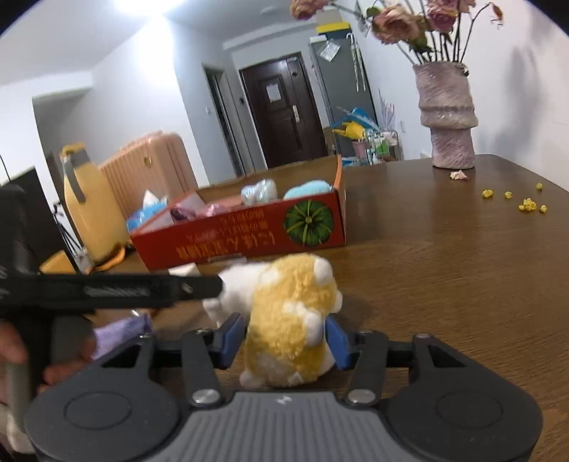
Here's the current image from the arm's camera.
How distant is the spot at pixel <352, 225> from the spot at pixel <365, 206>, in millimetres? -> roughly 69 mm
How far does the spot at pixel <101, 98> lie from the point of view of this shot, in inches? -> roughly 95.0 in
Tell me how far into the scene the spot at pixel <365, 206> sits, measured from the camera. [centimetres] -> roughly 40.2 cm
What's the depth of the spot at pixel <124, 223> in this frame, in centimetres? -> roughly 61.9 cm
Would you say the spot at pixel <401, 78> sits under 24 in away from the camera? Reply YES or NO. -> NO
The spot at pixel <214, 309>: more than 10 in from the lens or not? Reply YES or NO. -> NO
